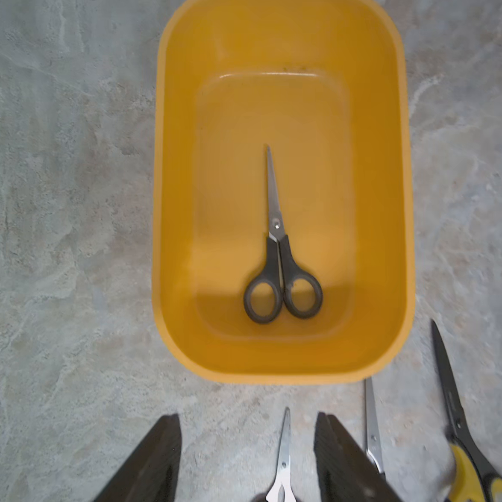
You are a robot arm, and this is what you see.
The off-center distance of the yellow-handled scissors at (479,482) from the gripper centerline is 17.5 cm to the right.
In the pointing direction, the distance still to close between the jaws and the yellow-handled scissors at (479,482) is 6.1 cm.
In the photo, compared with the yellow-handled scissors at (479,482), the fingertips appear higher.
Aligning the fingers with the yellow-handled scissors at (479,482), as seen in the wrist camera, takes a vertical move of 15.4 cm down.
